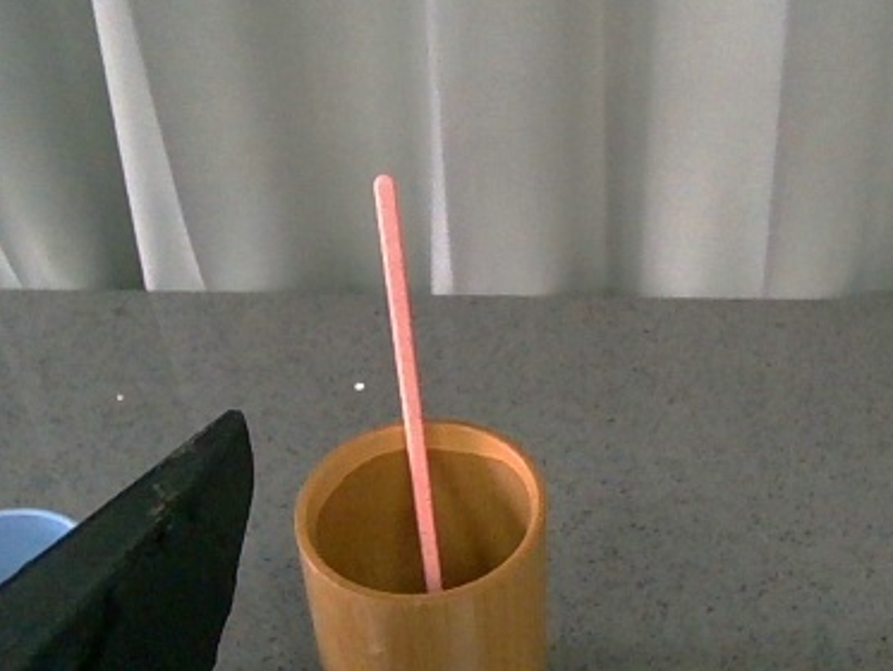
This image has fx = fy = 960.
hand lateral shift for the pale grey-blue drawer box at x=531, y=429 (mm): not in this picture
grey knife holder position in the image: not in frame
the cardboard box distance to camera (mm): not found
the holder at x=422, y=631 left/right of gripper: left
the chopstick at x=408, y=370 left or right of hand: left
